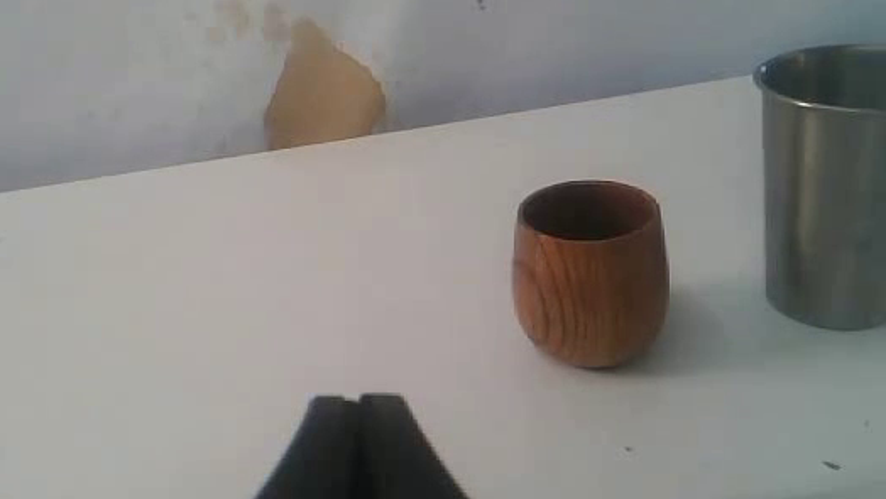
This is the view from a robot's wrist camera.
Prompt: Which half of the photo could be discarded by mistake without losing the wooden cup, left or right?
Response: left

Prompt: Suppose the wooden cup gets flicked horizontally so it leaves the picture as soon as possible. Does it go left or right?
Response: right

